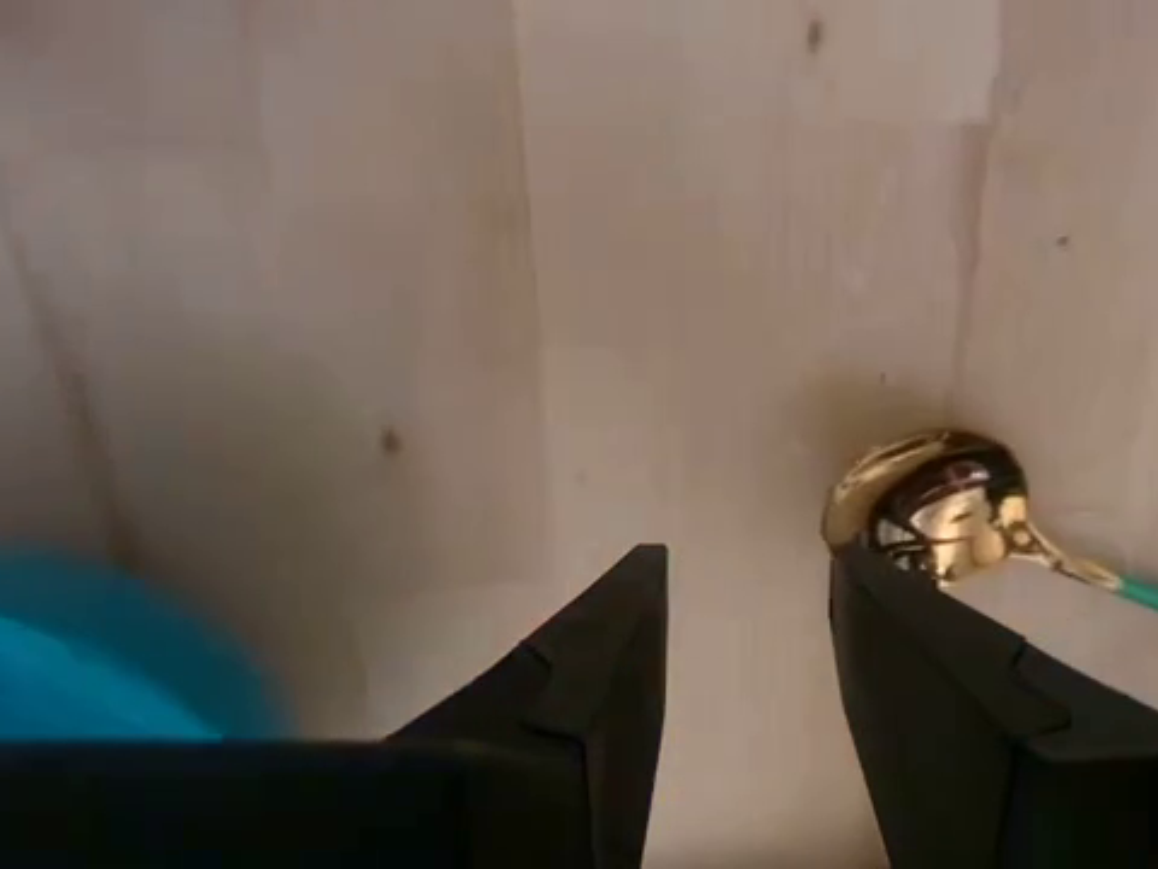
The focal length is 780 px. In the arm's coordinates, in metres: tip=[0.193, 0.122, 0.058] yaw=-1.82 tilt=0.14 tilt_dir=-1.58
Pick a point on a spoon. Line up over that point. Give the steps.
Spoon: pixel (973, 522)
Spot straight below the gripper: (697, 435)
Gap right in the picture ≈ 0.060 m
Gap up in the picture ≈ -0.019 m
Picture right, in the arm's axes = (cos(yaw), sin(yaw)) = (cos(-1.82), sin(-1.82)) = (-0.247, -0.969)
Picture up, in the arm's axes = (-sin(yaw), cos(yaw)) = (0.969, -0.247)
Move = gap right × picture right + gap up × picture up = 0.060 × (-0.247, -0.969) + (-0.019) × (0.969, -0.247) = (-0.033, -0.053) m
Target = tip + move = (0.193, 0.122) + (-0.033, -0.053) = (0.160, 0.069) m
Length of the move = √((-0.033)² + (-0.053)²) = 0.062 m
Lined up already (within 0.02 m)? 0.062 ≥ 0.02, so no
